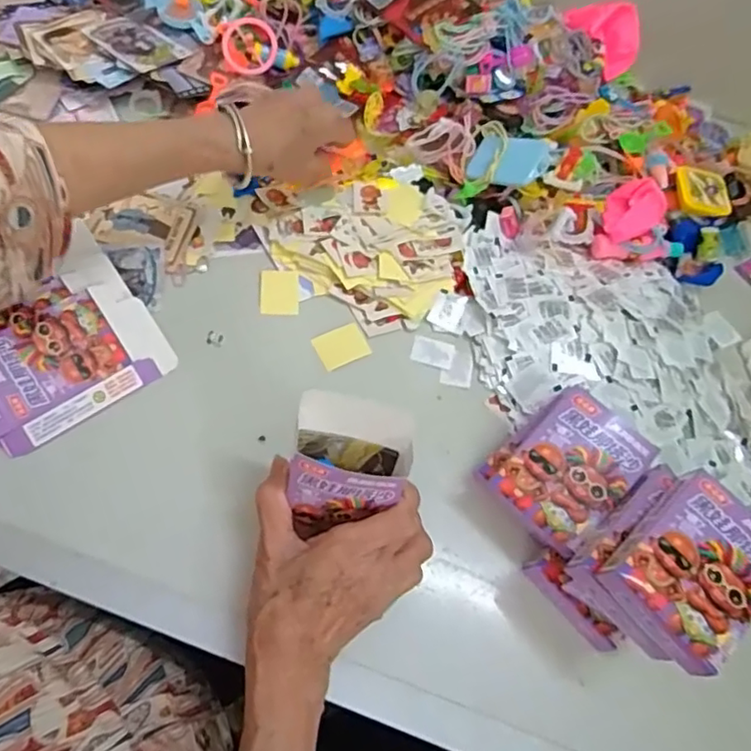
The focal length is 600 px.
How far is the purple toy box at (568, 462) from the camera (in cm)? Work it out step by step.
Edges: (623, 418), (521, 523)
Real size ≈ 9.9 cm
Apparent size = √((623 − 521)² + (523 − 418)²) = 146 px
Depth = focal length × real size / apparent size = 600 × 9.9 / 146 = 40.7 cm
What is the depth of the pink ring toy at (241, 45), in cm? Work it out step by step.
Edges: (248, 15), (248, 79)
Real size ≈ 6.0 cm
Apparent size = 79 − 15 = 64 px
Depth = focal length × real size / apparent size = 600 × 6.0 / 64 = 56.2 cm
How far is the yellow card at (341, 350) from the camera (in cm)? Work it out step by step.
Edges: (317, 357), (366, 335)
Real size ≈ 4.2 cm
Apparent size = √((366 − 317)² + (357 − 335)²) = 54 px
Depth = focal length × real size / apparent size = 600 × 4.2 / 54 = 46.7 cm
